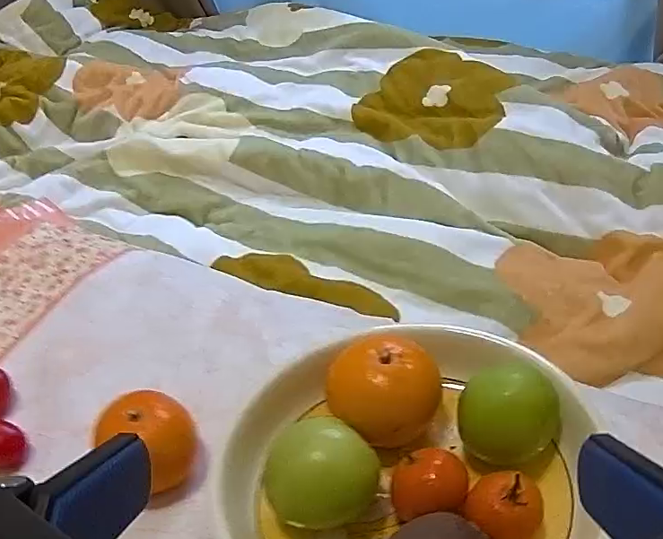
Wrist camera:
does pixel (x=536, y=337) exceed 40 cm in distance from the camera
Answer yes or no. yes
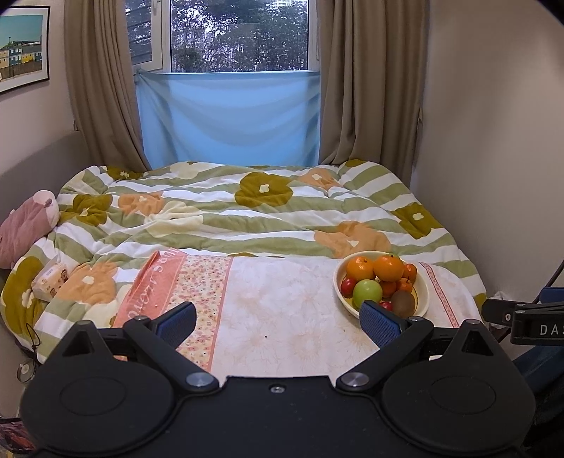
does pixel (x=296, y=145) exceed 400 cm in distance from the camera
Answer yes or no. no
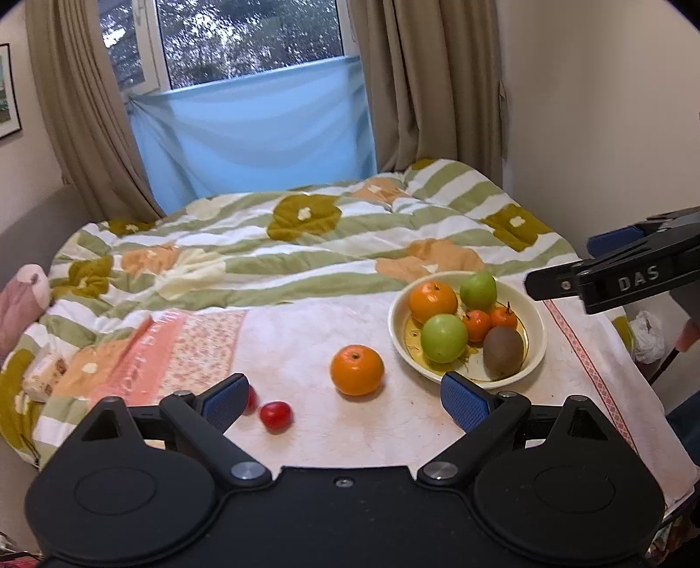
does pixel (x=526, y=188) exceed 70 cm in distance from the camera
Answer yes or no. yes
